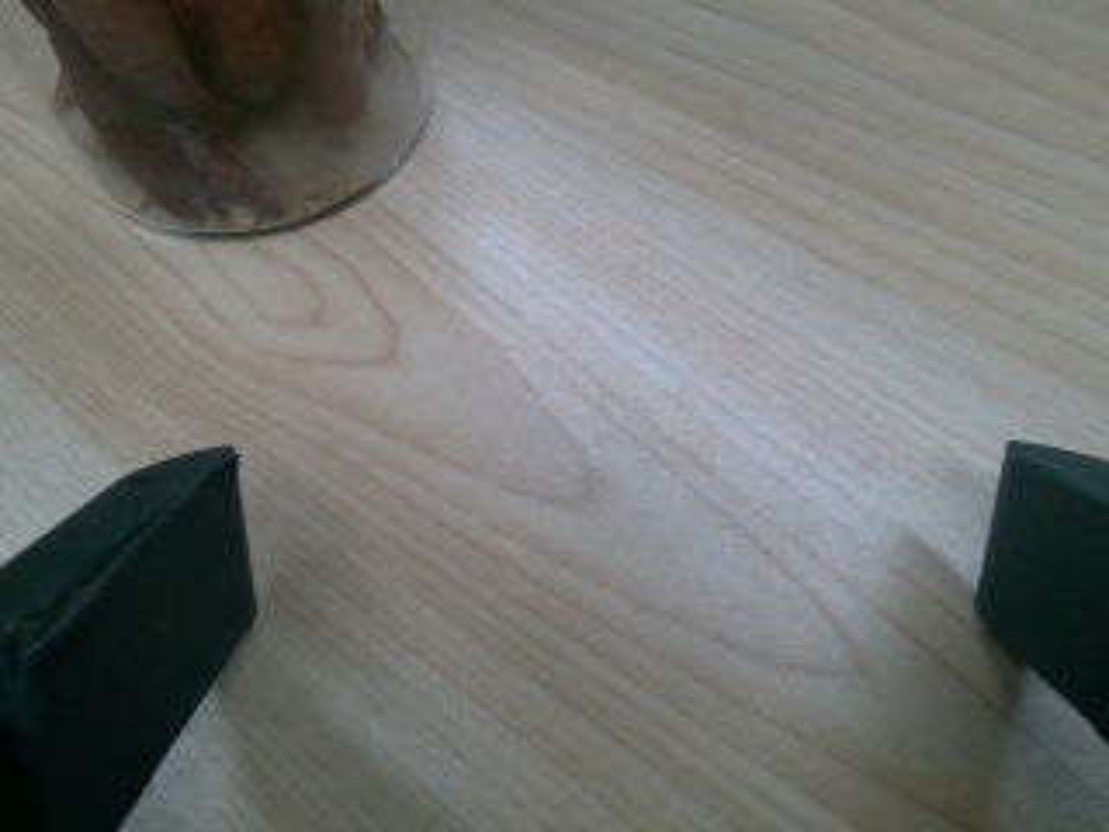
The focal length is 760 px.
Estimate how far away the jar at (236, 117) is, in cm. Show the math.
Physical size ≈ 5.7 cm
Endpoints: (46, 117), (424, 117)
Size in the image = 424 − 46 = 378 px
Depth = focal length × physical size ÷ size in the image = 760 × 5.7 ÷ 378 = 11.5 cm
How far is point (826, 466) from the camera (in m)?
0.104
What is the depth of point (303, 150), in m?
0.115
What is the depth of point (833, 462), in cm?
10.4
